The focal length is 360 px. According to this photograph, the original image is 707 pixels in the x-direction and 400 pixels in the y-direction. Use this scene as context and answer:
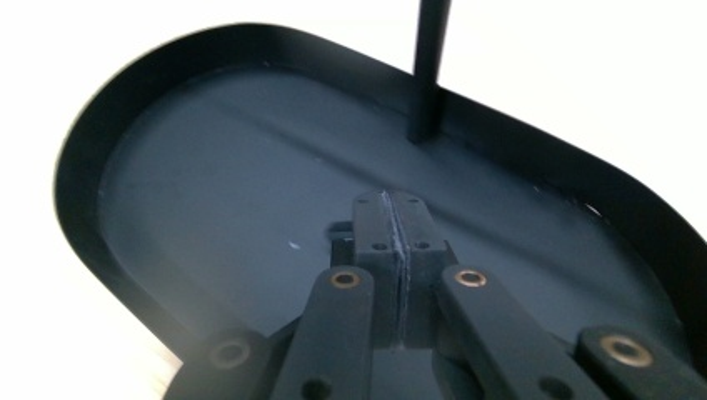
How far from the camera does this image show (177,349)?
0.153m

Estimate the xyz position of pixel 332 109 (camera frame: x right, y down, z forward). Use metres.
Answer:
(-0.012, -0.052, 0.208)

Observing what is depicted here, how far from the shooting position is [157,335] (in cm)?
15.6

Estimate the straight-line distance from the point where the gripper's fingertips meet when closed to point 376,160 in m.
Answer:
0.081

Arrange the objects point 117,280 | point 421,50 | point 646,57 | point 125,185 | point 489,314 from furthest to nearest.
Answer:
point 646,57
point 125,185
point 117,280
point 421,50
point 489,314

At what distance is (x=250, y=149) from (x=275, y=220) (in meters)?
0.047

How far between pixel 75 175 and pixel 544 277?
8.92 inches

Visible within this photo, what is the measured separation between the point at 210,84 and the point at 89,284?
0.428 ft

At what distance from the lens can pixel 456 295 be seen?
6.7 cm

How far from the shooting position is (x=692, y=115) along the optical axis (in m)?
0.195

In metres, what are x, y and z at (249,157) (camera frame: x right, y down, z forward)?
(-0.056, -0.023, 0.197)

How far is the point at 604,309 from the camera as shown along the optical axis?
147mm

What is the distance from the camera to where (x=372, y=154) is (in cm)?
19.1

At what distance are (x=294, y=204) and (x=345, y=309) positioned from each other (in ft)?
0.402

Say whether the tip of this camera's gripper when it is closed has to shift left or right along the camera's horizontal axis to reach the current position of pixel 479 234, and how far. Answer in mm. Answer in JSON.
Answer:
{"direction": "right", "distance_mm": 49}

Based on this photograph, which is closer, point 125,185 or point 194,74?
point 125,185

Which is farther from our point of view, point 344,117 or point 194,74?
point 194,74

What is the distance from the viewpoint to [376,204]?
0.358ft

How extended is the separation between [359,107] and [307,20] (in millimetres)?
95

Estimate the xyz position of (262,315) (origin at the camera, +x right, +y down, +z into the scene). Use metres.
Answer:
(-0.039, 0.050, 0.157)

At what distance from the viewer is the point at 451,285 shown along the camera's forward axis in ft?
0.228

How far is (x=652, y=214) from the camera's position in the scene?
143 mm

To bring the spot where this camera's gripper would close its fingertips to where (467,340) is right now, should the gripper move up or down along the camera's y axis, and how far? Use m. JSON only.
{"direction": "down", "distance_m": 0.017}

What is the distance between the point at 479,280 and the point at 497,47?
0.205m

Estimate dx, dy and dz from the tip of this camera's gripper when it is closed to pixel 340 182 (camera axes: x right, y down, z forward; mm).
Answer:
(-15, -15, 73)

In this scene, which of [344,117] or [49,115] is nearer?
[344,117]

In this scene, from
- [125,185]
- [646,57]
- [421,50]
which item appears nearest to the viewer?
[421,50]
